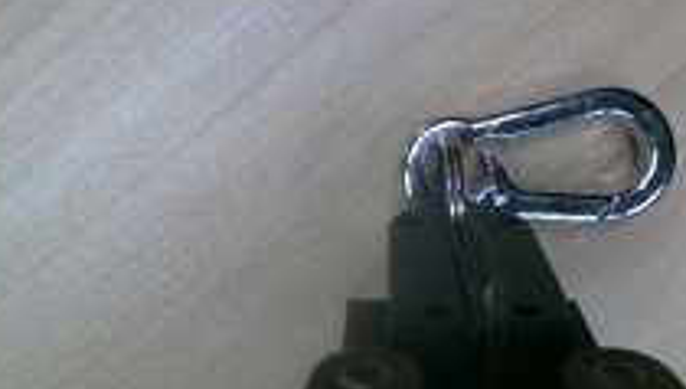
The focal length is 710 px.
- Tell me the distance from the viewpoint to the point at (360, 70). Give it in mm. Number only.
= 123
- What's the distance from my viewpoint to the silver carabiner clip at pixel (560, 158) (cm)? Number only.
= 12.5
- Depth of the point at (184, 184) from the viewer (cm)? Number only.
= 12.4
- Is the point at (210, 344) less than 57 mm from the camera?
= no
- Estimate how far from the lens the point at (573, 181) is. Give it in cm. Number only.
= 12.5
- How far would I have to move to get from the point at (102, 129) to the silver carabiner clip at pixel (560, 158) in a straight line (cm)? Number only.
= 8.0
